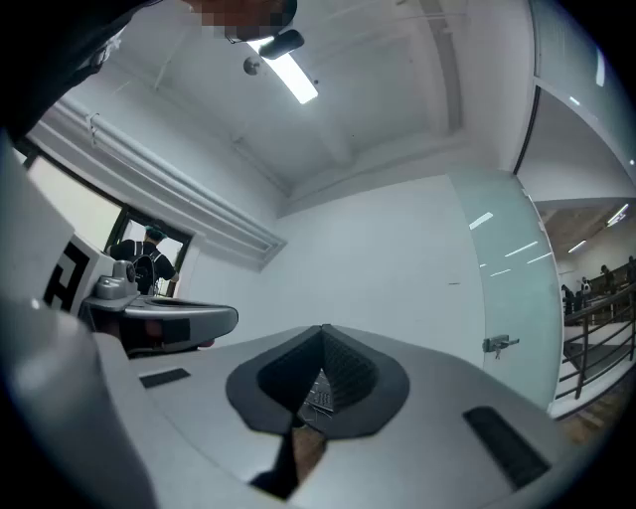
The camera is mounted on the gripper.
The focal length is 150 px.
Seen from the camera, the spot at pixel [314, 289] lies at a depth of 156 cm.
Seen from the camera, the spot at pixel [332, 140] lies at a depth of 178 cm.
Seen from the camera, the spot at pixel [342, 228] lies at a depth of 167 cm.
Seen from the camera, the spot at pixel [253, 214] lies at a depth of 210 cm.
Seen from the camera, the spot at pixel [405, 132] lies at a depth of 171 cm.
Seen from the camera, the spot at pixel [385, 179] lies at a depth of 177 cm.
